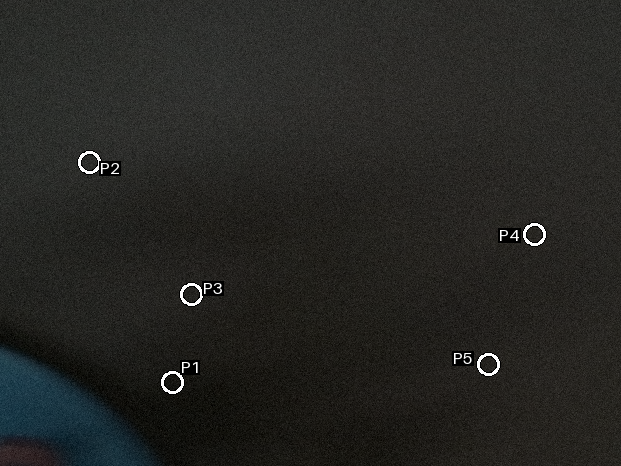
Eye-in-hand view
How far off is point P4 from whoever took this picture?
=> 0.233 metres
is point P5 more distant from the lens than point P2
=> yep
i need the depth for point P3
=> 0.214 metres
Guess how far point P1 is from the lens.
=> 0.217 metres
